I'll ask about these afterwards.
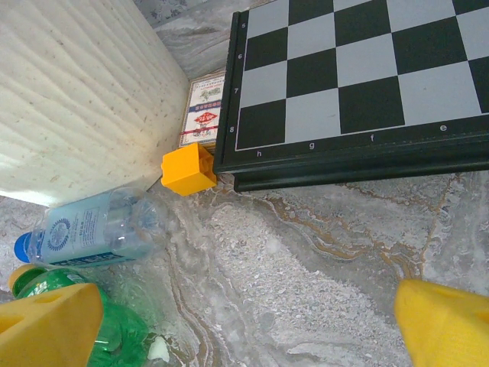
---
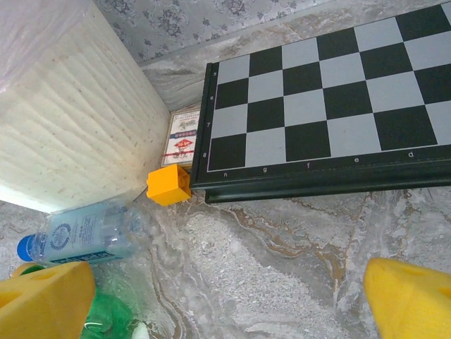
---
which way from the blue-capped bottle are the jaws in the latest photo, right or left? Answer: right
